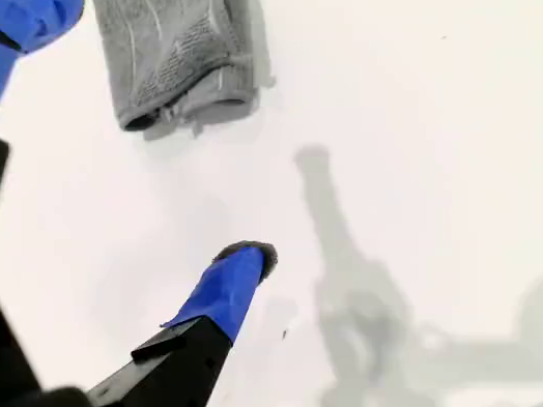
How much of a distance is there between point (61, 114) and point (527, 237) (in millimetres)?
274

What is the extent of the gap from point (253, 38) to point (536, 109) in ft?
0.43

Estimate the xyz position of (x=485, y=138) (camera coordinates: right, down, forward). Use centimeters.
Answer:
(8.6, -2.6, 18.6)

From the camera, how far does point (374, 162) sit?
21.0 cm

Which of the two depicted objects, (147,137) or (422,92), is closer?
(422,92)

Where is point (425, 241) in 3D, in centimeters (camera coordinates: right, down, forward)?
(6.6, 1.6, 19.9)

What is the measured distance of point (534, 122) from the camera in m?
0.18

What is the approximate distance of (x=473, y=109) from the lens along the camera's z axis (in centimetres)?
18.8

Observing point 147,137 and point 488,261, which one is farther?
point 147,137

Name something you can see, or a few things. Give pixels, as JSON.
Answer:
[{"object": "towel", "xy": [172, 30]}]

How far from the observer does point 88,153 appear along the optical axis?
0.968 feet

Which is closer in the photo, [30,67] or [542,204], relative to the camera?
[542,204]

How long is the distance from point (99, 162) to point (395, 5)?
191mm

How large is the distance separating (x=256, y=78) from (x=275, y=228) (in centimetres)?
7.6

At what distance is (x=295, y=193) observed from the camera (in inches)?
9.01

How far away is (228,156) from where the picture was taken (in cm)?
24.6

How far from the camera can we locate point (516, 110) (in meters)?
0.18

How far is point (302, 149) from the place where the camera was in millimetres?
226
